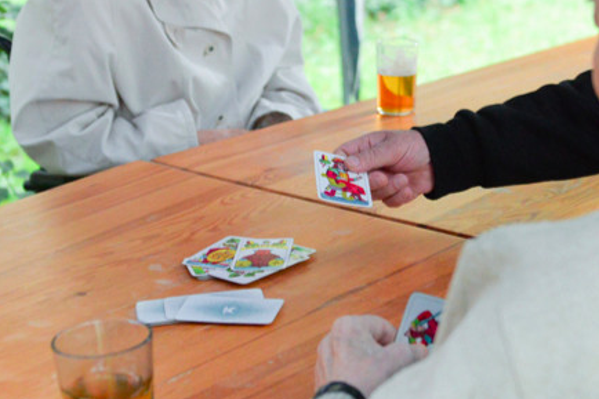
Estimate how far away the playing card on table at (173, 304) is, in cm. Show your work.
Edges: (135, 314), (264, 300)
Physical size ≈ 19.4 cm
Size in the image = √((264 - 135)² + (314 - 300)²) = 130 px
Focal length ≈ 1170 px
Distance = focal length × physical size / size in the image = 1170 × 19.4 / 130 = 174.6 cm
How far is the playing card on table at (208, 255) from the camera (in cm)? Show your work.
Edges: (186, 270), (241, 239)
Physical size ≈ 10.4 cm
Size in the image = √((241 - 186)² + (270 - 239)²) = 63 px
Distance = focal length × physical size / size in the image = 1170 × 10.4 / 63 = 193.1 cm
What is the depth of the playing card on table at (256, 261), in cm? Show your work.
Edges: (210, 275), (293, 242)
Physical size ≈ 14.8 cm
Size in the image = √((293 - 210)² + (275 - 242)²) = 89 px
Distance = focal length × physical size / size in the image = 1170 × 14.8 / 89 = 194.6 cm
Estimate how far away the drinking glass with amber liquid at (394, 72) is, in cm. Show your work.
Edges: (395, 38), (395, 116)
Physical size ≈ 19.0 cm
Size in the image = 116 - 38 = 78 px
Distance = focal length × physical size / size in the image = 1170 × 19.0 / 78 = 285.0 cm
